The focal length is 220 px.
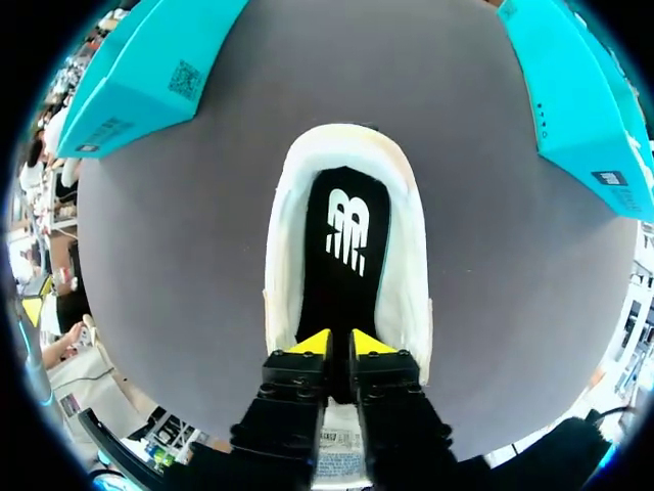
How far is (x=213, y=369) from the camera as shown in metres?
0.24

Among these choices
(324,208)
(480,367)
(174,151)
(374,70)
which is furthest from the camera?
(480,367)

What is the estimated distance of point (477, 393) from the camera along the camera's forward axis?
0.22 meters

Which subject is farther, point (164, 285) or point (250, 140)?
point (164, 285)

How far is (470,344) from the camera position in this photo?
7.97 inches

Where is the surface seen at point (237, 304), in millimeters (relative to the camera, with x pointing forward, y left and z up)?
(213, 115, -58)

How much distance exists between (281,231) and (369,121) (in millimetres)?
137

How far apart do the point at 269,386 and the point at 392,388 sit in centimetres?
4.6

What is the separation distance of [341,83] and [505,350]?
0.37 metres

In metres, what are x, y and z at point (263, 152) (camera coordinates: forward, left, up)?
(0.181, 0.076, 0.095)

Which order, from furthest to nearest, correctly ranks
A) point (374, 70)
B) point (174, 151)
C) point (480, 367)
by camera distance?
1. point (480, 367)
2. point (174, 151)
3. point (374, 70)

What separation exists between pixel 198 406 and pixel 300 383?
0.43 meters

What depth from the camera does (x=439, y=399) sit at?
0.22 metres

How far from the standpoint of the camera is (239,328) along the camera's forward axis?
22.0 cm

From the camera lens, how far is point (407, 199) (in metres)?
0.09

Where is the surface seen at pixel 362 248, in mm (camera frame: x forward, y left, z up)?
(141, -13, 2)

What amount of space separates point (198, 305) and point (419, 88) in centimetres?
34.8

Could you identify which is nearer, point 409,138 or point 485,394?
point 409,138

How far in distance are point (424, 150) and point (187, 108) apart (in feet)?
0.86

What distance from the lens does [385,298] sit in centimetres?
13.4

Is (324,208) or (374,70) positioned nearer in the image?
(324,208)

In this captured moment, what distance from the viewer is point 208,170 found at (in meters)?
0.19

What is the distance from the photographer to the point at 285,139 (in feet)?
0.58
